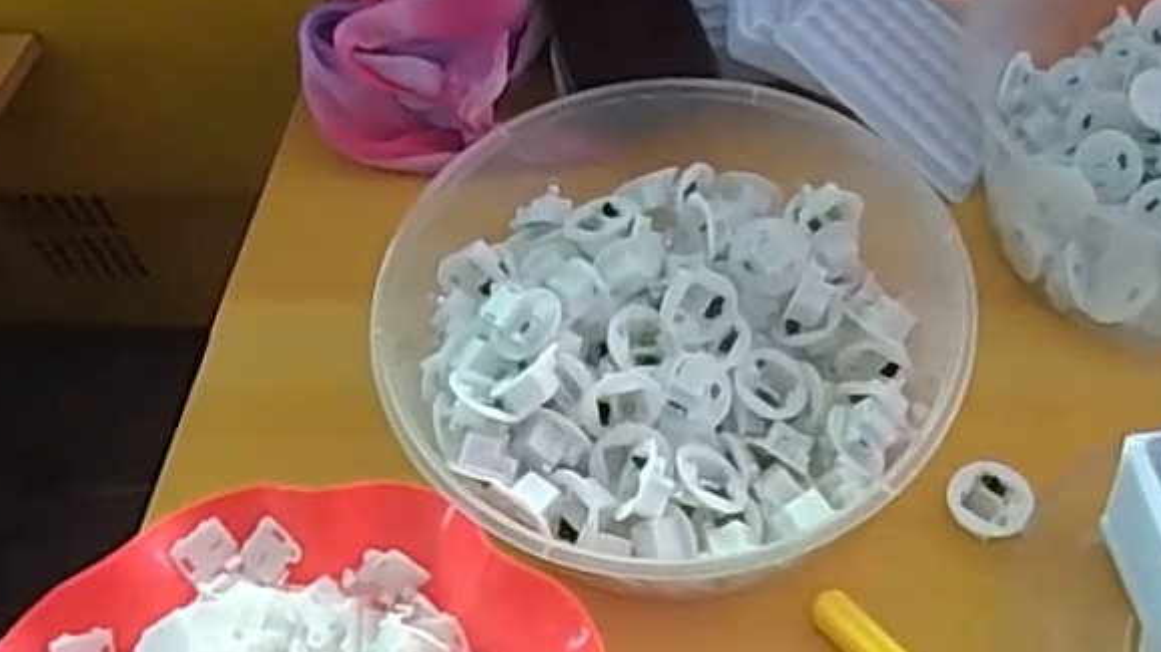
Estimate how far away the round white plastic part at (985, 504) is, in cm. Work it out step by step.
Opposite edges: (945, 500), (1036, 500)
Physical span ≈ 3.6 cm
Span in the image = 1036 - 945 = 91 px
Focal length ≈ 1130 px
Depth = focal length × physical span / span in the image = 1130 × 3.6 / 91 = 44.7 cm
